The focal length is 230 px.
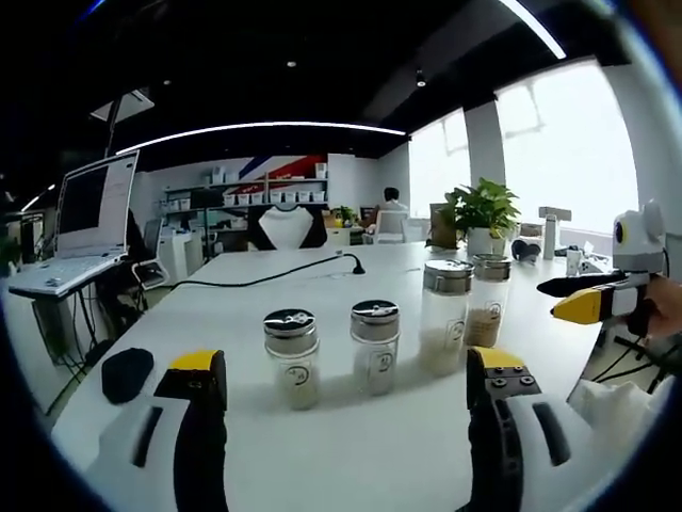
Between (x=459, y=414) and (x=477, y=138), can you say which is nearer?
(x=459, y=414)

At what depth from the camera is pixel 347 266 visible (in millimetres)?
748

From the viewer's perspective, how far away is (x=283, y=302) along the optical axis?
433 millimetres

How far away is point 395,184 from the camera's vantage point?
4.711 meters

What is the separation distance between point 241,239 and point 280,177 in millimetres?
1687

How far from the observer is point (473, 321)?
0.802ft

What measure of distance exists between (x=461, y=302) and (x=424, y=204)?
13.070 feet

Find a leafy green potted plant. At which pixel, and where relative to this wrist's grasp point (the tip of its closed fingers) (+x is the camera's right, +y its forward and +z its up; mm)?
[481, 213], offset (574, 708, 221)

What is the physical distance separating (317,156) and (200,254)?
3.463 meters

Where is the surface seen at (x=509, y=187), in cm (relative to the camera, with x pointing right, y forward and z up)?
(192.8, 208.0, 79.2)

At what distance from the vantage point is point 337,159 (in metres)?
5.070

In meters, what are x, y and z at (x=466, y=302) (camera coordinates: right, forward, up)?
(0.117, 0.197, -0.048)

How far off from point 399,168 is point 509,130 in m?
2.791

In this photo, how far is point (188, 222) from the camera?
4129 mm

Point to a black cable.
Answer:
(266, 277)

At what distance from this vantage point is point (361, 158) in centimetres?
526.8

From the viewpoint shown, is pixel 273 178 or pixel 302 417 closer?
pixel 302 417

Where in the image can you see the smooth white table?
[352, 448]

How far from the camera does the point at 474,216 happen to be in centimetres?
88.2

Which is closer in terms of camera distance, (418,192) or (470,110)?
(470,110)
